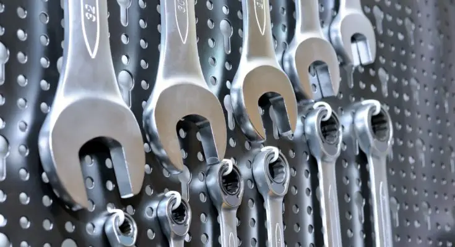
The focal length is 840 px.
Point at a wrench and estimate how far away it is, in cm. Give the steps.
Position in the image: (226, 198)
Edge pixels: (222, 162), (231, 246)
Apparent size = √((231 - 222)² + (246 - 162)²) = 84 px
Real size ≈ 6.3 cm
Depth = focal length · real size / apparent size = 840 · 6.3 / 84 = 63.0 cm
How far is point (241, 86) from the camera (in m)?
0.64
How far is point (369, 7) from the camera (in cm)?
79.2
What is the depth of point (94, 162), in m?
0.57
